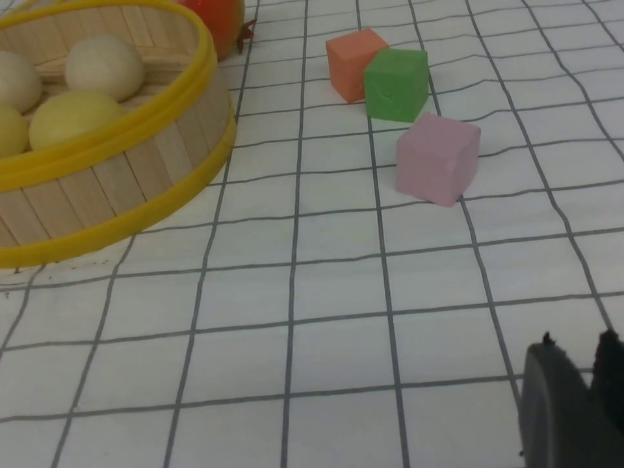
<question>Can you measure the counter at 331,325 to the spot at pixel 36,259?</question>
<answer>About 180 mm</answer>
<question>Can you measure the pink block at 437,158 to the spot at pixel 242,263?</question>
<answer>About 120 mm</answer>
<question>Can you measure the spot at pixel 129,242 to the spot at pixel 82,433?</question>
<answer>About 121 mm</answer>
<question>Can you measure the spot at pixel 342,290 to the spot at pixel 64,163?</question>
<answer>About 156 mm</answer>
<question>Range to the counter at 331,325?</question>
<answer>About 281 mm</answer>
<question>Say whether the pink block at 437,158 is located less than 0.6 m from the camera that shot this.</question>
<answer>Yes</answer>
